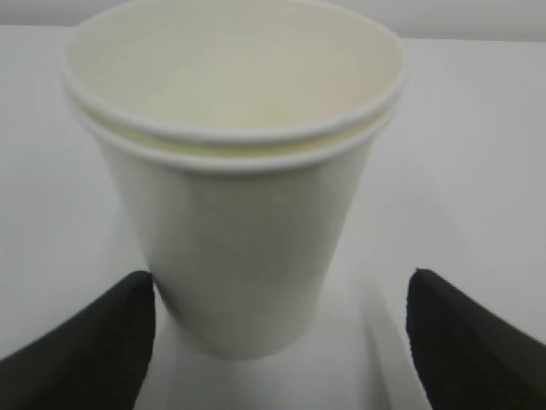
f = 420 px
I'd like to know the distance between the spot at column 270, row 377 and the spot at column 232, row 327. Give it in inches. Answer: Roughly 0.8 in in a straight line.
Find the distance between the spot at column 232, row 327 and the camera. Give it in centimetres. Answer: Roughly 11.7 cm from the viewpoint.
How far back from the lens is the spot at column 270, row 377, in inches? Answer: Around 4.8 in.
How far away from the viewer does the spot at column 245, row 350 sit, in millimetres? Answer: I'd say 122 mm.
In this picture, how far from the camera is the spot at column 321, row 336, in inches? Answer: About 5.2 in.
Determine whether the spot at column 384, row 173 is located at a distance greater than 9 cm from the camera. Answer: yes
